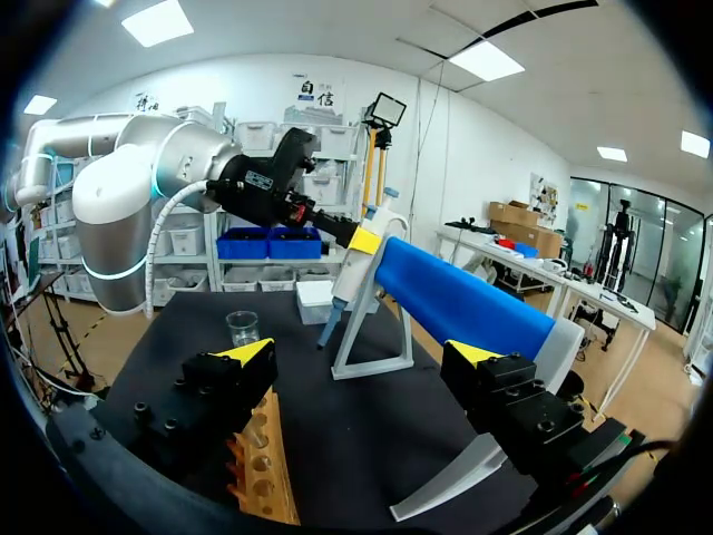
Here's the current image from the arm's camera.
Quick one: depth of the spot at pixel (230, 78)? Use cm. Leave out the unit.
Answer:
157.4
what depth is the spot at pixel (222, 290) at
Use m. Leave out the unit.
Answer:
1.734
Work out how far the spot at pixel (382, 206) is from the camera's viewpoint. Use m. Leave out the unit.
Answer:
0.275
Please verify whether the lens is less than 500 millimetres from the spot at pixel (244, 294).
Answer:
No
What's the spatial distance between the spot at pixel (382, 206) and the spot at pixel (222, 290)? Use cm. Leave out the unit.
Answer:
191.8
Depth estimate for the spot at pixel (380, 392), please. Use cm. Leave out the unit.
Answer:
37.2
